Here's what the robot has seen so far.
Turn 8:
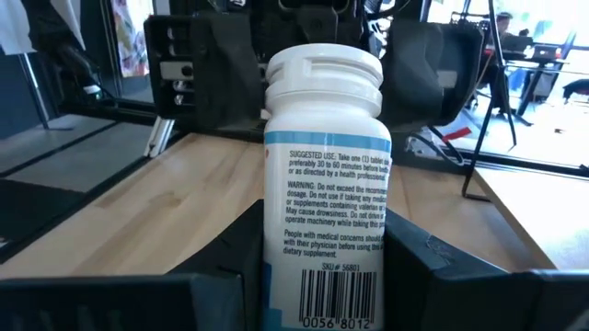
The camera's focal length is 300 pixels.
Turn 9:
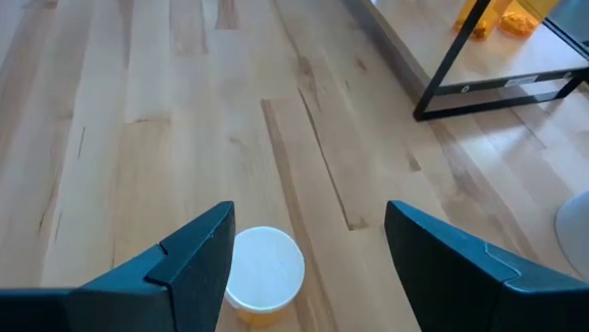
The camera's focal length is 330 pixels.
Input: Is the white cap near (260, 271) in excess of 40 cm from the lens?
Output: no
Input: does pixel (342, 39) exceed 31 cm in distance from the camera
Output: yes
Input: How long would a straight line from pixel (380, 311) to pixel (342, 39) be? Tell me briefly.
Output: Close to 31.6 cm.
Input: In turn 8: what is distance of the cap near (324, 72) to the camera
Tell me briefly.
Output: The camera is 7.8 cm from the cap near (324, 72).
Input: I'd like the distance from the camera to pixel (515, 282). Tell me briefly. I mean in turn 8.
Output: Roughly 4.0 cm.
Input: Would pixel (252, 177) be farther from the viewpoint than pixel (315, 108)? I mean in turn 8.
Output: yes
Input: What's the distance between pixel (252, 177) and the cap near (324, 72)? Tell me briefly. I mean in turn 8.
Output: About 35.6 cm, straight-line.
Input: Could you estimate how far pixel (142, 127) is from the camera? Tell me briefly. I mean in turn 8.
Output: Approximately 56.9 cm.
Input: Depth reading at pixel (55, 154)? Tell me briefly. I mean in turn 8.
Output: I'd estimate 189.9 cm.
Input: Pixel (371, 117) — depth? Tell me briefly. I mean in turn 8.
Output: 8.4 cm from the camera.
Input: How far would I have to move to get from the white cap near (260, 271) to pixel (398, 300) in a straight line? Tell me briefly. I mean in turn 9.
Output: Straight line: 11.5 cm.
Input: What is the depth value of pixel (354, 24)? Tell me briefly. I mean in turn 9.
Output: About 43.6 cm.
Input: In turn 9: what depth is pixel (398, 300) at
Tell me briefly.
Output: Estimated at 23.2 cm.
